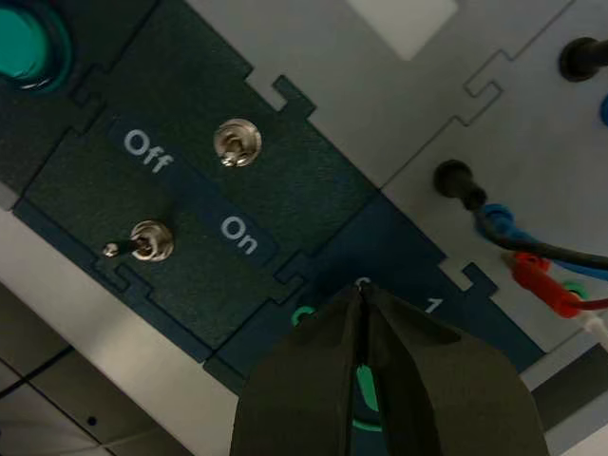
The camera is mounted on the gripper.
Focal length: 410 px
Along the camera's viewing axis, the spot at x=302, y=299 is 16.6 cm out.
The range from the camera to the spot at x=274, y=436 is 7.0 cm.
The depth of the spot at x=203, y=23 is 14.0 cm.
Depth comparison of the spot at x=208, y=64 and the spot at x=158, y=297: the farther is the spot at x=158, y=297.
